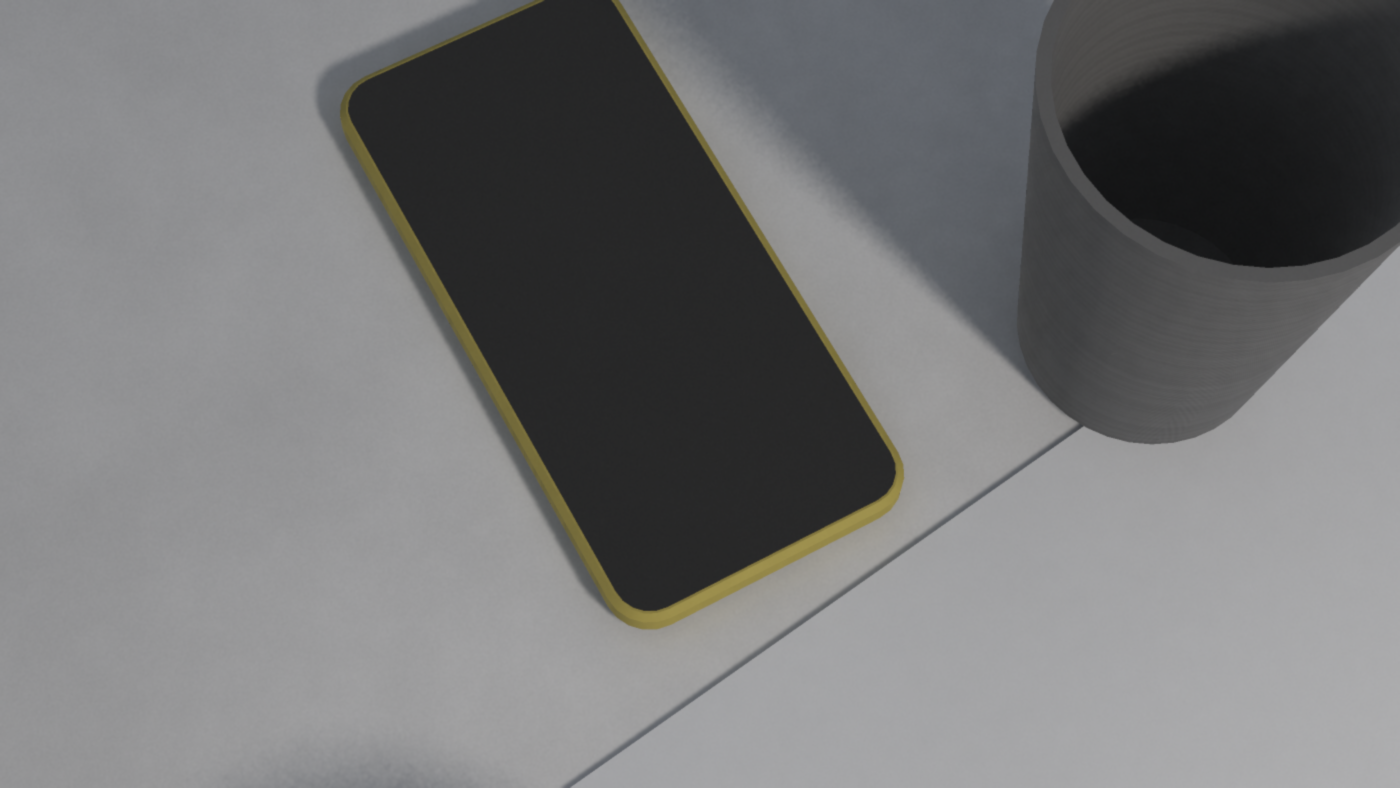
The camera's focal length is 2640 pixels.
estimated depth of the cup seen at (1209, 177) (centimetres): 58.9
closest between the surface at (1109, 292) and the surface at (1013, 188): surface at (1109, 292)
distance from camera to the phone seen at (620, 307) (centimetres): 59.1
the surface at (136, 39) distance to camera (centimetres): 62.3
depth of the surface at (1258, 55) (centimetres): 55.0
